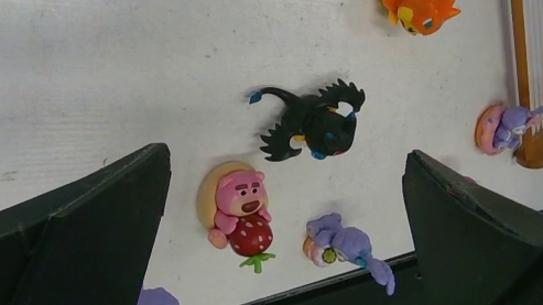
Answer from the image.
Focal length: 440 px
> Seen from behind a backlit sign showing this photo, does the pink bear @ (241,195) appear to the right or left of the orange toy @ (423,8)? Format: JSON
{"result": "right"}
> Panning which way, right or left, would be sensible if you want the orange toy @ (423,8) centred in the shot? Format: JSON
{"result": "right"}
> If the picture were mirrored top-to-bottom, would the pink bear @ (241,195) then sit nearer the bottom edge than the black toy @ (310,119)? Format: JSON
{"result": "no"}
